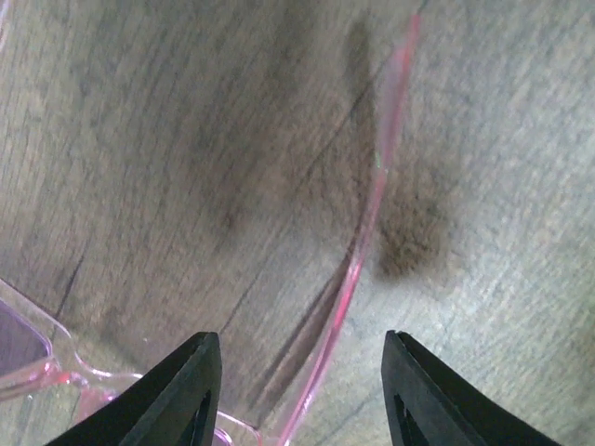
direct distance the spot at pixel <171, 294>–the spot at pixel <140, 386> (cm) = 6.7
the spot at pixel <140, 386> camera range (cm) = 6.5
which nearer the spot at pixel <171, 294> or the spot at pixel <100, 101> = spot at pixel <100, 101>
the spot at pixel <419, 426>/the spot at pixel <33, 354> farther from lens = spot at pixel <33, 354>
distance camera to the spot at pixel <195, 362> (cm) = 7.4
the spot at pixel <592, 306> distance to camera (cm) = 10.3
